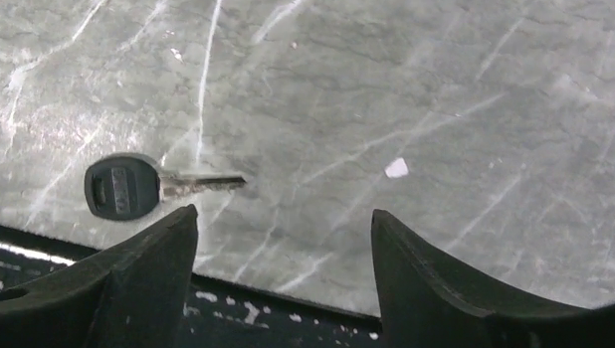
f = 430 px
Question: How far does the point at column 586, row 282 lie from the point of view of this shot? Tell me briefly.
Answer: About 8.7 inches from the camera.

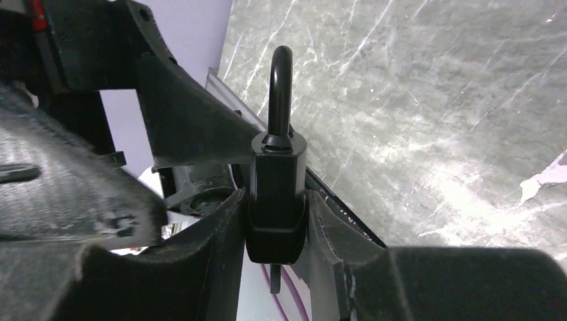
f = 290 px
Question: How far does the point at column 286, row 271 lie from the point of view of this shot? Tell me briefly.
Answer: About 15.6 inches from the camera.

